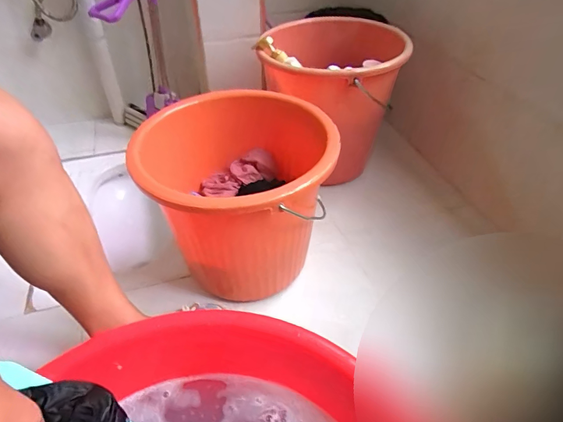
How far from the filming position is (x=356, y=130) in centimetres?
85.4

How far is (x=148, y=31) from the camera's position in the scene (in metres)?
0.975

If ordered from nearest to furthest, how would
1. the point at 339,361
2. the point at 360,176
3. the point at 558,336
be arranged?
the point at 339,361, the point at 558,336, the point at 360,176

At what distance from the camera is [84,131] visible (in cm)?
120.4

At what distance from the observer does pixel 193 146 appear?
2.662 ft

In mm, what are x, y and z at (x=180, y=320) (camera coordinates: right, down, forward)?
(-143, 155, 495)

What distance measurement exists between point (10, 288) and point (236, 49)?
0.812 metres

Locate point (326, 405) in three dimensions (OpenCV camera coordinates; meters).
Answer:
(0.065, 0.281, 0.504)

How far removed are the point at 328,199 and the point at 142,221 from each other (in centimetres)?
60.0

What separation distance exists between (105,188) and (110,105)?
0.285m

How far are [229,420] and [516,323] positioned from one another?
0.519 metres

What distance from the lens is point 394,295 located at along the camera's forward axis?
769 millimetres

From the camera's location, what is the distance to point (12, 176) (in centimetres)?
37.8

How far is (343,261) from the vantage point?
2.804ft

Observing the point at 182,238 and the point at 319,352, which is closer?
the point at 319,352

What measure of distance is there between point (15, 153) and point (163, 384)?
0.375 meters

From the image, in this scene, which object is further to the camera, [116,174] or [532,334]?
[116,174]

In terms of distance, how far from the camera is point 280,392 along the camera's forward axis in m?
0.525

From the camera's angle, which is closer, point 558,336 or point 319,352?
point 319,352

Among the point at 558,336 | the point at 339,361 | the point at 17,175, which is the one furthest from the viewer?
the point at 558,336

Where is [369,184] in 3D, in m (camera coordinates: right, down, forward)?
(0.238, -0.068, 1.006)

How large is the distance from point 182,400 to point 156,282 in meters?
0.319

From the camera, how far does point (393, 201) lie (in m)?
0.956
